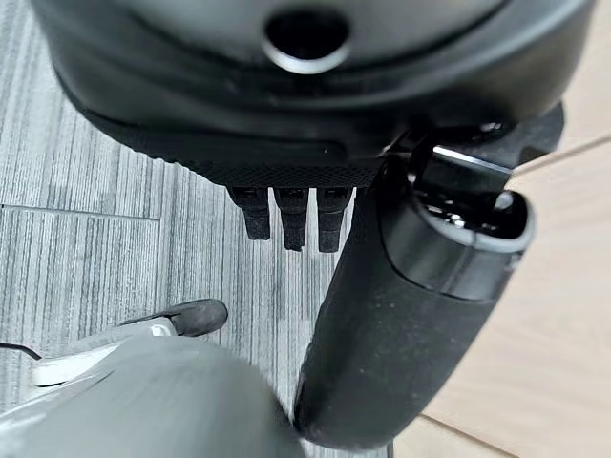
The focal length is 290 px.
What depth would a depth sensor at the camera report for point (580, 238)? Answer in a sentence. It's 0.353 meters away.
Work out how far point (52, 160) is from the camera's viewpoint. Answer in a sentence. The camera is 0.529 meters from point (52, 160).
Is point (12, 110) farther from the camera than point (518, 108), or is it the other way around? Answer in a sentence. Point (12, 110), it's more distant.
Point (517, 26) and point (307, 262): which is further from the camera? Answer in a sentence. That's point (307, 262).
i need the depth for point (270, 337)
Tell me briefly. Close to 0.600 meters.
